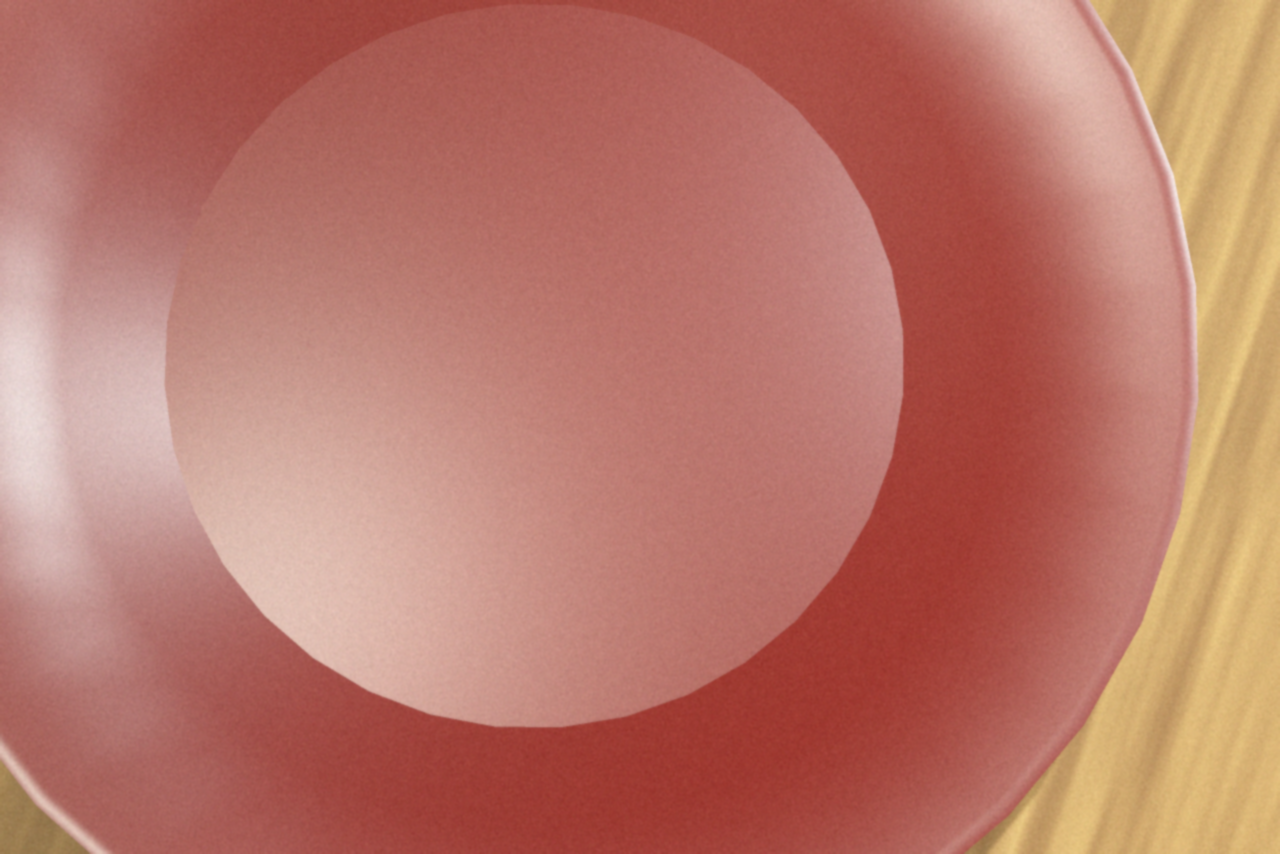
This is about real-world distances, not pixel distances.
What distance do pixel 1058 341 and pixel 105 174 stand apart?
164 millimetres

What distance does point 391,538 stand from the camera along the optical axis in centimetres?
52.8

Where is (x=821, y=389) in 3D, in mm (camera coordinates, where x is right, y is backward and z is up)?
(31, -533, 6)

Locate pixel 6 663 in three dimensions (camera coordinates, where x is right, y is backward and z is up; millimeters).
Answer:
(-103, -508, -38)

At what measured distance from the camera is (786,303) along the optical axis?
1.758 ft

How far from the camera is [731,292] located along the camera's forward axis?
53.6cm

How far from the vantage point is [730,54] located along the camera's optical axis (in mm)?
544

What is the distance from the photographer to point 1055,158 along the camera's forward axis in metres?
0.528

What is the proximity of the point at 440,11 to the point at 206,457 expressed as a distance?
0.288 ft

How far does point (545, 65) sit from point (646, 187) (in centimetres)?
2.8

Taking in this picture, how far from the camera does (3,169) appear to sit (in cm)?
52.7

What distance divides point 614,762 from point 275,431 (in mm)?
81

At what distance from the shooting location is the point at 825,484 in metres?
0.530

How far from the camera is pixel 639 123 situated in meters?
0.542

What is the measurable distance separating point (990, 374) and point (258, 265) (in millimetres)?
126

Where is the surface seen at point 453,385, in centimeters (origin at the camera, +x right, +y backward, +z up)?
(-3.2, -53.3, 0.7)

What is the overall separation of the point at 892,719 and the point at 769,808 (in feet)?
0.082

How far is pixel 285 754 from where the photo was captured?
516mm
